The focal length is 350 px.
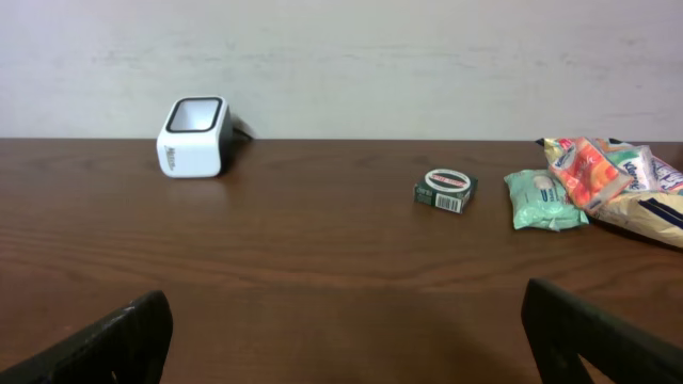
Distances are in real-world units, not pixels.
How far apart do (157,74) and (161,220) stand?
29.5 cm

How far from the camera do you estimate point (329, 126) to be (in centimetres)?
61.4

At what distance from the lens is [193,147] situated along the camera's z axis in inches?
18.69

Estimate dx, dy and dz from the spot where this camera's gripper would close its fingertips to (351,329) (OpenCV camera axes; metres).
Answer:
(0.011, 0.080, 0.191)

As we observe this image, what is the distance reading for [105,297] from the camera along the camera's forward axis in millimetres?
322

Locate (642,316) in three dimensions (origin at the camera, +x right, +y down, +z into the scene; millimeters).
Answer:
(257, 106, 290)

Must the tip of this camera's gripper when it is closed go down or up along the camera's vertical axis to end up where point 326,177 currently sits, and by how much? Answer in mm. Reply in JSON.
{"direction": "up", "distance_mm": 54}

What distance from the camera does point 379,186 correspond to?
1.585ft

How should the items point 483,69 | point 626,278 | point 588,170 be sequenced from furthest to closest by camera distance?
1. point 483,69
2. point 588,170
3. point 626,278

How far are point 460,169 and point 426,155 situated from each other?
0.064 metres

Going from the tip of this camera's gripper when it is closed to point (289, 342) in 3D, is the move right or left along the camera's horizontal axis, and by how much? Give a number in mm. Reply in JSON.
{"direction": "left", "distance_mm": 39}

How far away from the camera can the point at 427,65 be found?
0.552 metres

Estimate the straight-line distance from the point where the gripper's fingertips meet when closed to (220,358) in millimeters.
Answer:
216

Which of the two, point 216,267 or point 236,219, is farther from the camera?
point 236,219

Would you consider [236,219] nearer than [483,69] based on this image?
Yes

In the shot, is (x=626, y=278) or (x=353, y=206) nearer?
(x=626, y=278)

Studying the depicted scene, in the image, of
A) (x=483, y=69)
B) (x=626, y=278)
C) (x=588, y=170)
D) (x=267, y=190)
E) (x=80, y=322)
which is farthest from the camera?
(x=483, y=69)

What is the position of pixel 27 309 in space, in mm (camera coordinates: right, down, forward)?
(-281, 108, 310)

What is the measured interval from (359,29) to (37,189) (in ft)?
1.734

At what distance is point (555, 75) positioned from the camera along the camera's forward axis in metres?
0.550

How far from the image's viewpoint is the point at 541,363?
8.7 cm

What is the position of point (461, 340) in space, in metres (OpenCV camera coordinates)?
(0.098, 0.120, 0.275)

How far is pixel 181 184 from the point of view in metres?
0.500

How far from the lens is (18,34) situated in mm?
561

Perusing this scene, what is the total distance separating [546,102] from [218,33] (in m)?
0.547

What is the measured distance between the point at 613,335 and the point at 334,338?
0.241 meters

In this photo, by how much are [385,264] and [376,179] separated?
0.566 feet
